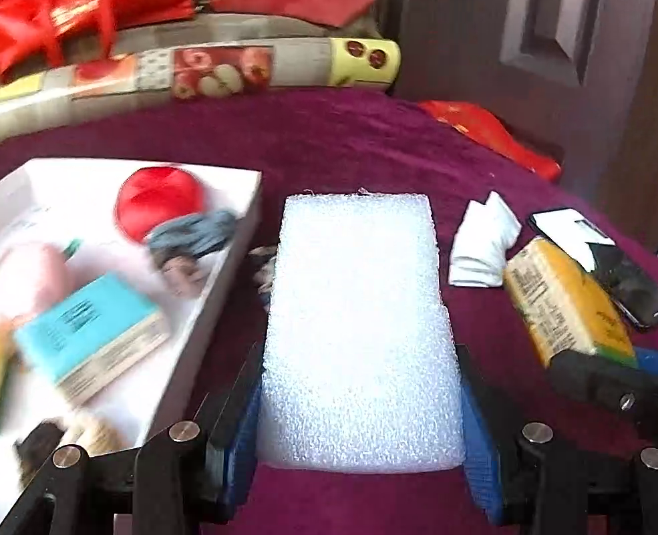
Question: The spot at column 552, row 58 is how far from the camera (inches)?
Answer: 24.5 inches

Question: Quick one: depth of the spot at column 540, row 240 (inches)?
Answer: 7.4 inches

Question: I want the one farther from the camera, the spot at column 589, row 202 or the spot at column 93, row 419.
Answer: the spot at column 589, row 202

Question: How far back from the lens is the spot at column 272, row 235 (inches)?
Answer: 12.1 inches

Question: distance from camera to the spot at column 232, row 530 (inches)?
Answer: 5.5 inches

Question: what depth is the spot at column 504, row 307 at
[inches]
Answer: 10.3 inches

